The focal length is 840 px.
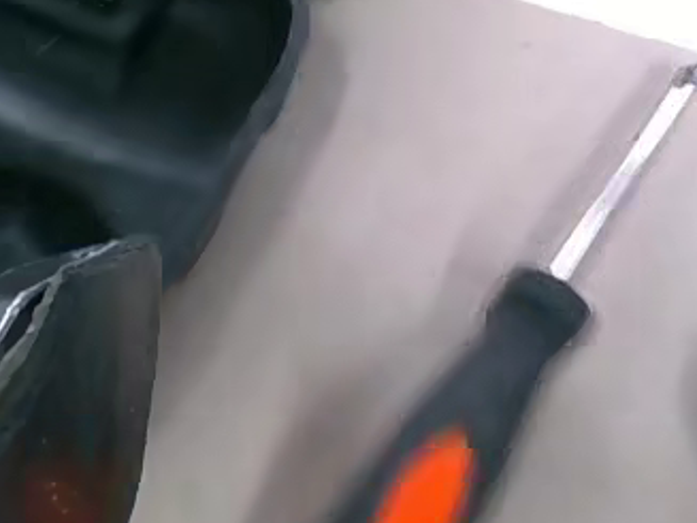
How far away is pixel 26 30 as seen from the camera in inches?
7.65

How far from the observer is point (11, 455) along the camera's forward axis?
62 mm

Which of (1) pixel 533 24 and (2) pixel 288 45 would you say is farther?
(1) pixel 533 24

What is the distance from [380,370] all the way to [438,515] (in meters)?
0.032

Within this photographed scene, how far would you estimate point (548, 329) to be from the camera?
184 millimetres

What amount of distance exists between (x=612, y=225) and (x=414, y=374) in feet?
0.221

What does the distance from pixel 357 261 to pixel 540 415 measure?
2.06 inches

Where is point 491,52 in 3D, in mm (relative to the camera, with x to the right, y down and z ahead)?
(41, -59, 234)

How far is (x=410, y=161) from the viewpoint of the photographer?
21.1cm

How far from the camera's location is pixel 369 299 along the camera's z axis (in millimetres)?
191

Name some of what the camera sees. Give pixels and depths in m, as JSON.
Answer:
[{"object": "loose screwdriver", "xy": [484, 485], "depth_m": 0.172}]

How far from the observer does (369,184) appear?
206 mm

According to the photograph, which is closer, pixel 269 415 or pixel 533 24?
pixel 269 415

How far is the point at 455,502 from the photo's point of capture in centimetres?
16.8

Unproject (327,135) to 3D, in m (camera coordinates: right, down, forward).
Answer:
(-0.005, -0.032, 0.210)

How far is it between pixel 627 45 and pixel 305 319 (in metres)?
0.134

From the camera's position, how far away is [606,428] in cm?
18.7
